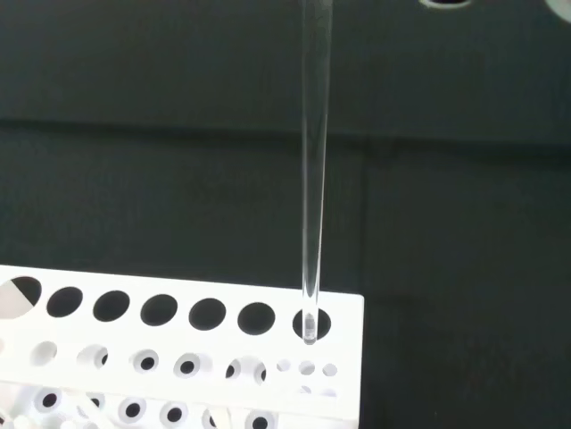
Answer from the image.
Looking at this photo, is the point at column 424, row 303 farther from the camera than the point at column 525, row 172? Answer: no
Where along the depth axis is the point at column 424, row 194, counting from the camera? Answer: 47.8cm
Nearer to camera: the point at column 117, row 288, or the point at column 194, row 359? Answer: the point at column 117, row 288
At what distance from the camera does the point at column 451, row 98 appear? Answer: 55.4cm
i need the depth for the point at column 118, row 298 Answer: 33.4cm
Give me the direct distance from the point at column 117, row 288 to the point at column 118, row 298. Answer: 0.8cm
